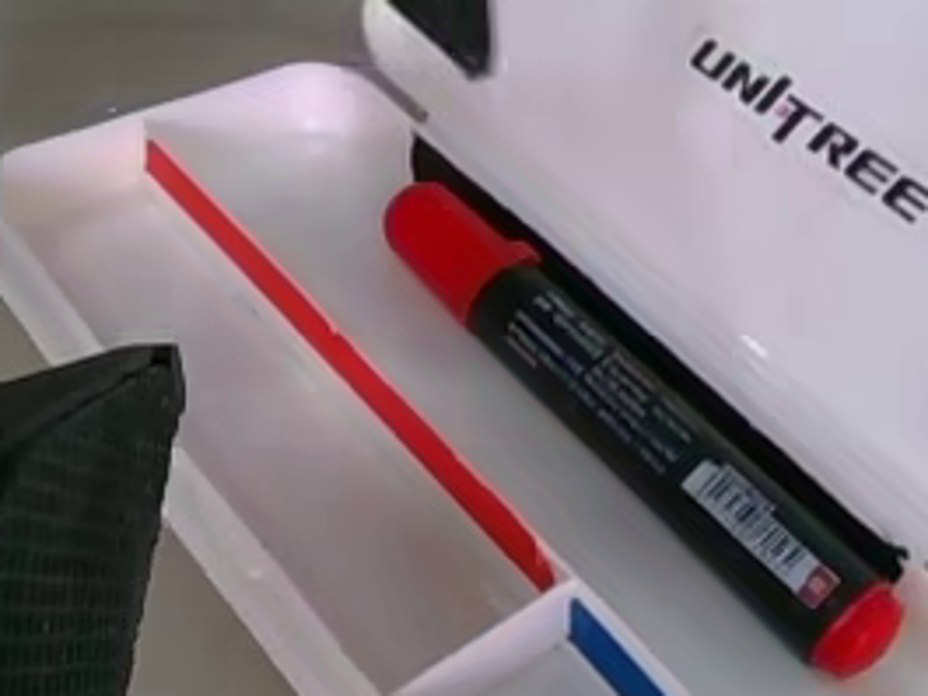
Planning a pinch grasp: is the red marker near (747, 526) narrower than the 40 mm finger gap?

yes

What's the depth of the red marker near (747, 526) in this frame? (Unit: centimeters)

22.0

